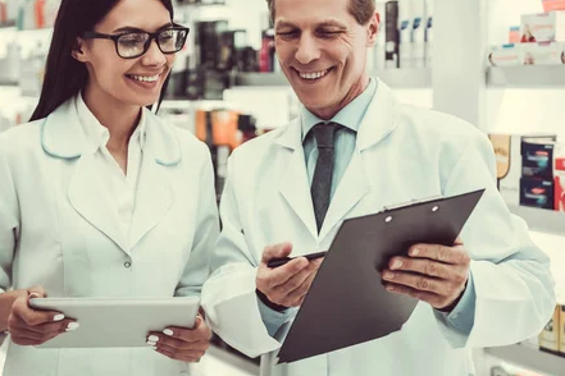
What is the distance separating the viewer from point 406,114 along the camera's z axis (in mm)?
1997

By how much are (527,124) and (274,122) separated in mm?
1540

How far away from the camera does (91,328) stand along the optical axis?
1.97 metres

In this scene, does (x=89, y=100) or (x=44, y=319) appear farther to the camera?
(x=89, y=100)

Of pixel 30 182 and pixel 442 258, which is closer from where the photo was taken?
pixel 442 258

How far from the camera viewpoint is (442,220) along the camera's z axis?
1.56 meters

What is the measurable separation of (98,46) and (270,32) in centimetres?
175

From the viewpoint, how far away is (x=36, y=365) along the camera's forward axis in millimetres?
2212

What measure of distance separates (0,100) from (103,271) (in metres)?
6.04

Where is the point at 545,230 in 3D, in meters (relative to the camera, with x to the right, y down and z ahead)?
(0.85, 0.14, 2.88)

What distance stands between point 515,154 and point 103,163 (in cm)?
141

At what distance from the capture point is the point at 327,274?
60.9 inches

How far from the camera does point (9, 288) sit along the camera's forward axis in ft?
7.69

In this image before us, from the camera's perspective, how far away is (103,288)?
222 cm

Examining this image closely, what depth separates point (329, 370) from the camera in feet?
6.31

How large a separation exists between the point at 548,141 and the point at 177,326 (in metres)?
1.50

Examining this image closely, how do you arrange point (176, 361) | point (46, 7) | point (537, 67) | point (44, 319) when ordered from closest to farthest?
1. point (44, 319)
2. point (176, 361)
3. point (537, 67)
4. point (46, 7)

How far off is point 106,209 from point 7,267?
0.33 metres

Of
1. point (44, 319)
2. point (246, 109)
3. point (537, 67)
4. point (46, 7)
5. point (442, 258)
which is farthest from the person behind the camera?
point (46, 7)

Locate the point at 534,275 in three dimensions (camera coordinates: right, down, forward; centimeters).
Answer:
(52, 18, 185)

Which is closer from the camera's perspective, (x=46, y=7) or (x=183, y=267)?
(x=183, y=267)

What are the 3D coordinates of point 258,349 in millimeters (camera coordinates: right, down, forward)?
(-51, 340, 1864)

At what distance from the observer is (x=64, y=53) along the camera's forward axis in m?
2.30
